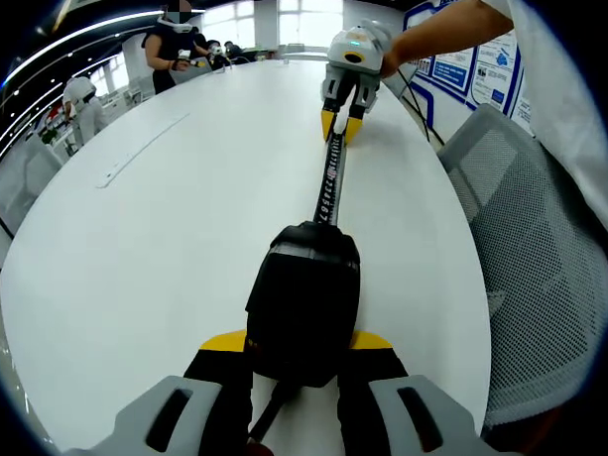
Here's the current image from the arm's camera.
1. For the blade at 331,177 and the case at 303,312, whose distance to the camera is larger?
blade
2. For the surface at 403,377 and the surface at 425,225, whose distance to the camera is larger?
surface at 425,225
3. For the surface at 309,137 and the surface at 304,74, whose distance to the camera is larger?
surface at 304,74
